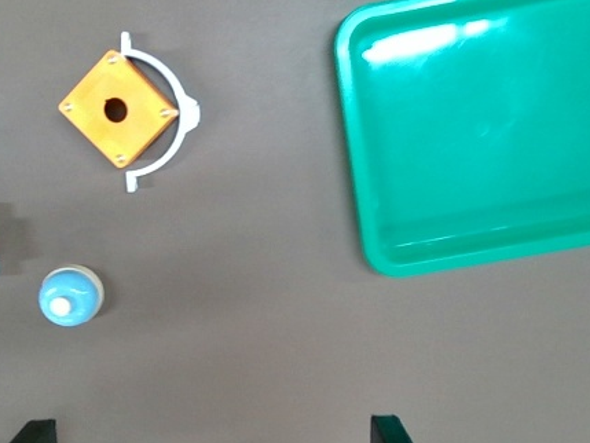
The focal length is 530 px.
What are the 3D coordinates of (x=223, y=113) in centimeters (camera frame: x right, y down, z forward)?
(-7.2, -10.7, 52.8)

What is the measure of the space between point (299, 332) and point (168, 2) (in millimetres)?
361

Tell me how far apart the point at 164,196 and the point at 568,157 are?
410 mm

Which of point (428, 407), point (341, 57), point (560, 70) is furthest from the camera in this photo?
point (428, 407)

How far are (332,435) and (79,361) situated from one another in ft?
0.98

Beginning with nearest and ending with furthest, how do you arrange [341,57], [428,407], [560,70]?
[341,57] → [560,70] → [428,407]

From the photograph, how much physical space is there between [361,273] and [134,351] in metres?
0.26

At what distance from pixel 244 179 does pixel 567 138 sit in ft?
1.07

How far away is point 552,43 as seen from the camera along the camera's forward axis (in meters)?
0.53

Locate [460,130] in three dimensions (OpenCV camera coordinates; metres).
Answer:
(0.163, -0.091, 0.545)

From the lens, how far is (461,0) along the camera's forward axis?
19.59 inches

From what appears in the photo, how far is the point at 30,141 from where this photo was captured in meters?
0.52

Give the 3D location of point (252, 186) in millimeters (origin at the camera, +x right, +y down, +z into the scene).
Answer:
(-44, -36, 544)

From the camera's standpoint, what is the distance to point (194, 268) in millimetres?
558

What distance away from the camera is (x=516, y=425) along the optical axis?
61.8 cm

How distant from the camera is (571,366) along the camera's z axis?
607 mm

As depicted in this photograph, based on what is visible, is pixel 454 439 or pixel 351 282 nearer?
pixel 351 282

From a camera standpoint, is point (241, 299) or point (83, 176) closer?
point (83, 176)

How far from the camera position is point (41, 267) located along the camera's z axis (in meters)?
0.55

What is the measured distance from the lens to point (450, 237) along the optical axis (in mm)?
565

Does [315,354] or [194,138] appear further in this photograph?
[315,354]

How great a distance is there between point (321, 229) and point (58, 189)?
0.28m

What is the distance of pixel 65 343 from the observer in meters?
0.57
